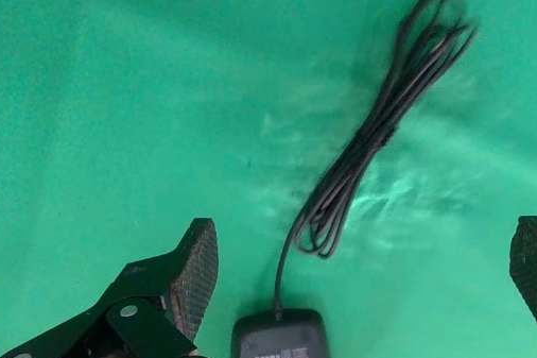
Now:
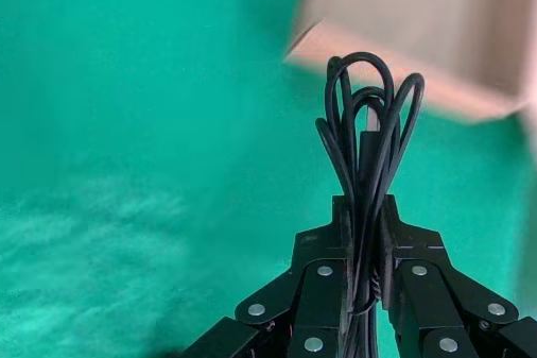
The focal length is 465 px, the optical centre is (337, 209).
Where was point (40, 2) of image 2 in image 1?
out of view
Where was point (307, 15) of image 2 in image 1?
out of view
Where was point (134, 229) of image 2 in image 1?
[426, 121]
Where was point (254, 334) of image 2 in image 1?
on the gripper
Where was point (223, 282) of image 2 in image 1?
[505, 193]
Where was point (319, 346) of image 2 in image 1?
on the gripper
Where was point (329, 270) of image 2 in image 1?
on the gripper
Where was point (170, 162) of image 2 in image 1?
[476, 40]
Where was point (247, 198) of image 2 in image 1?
out of view
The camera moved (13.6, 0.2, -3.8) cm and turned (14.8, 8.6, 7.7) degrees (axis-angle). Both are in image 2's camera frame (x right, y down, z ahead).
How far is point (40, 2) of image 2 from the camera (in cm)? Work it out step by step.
Match in image 1: out of view, so can't triangulate
Depth by eye ≈ 27.6 cm
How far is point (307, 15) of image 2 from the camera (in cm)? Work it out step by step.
Match in image 1: out of view, so can't triangulate
Depth by eye ≈ 34.3 cm
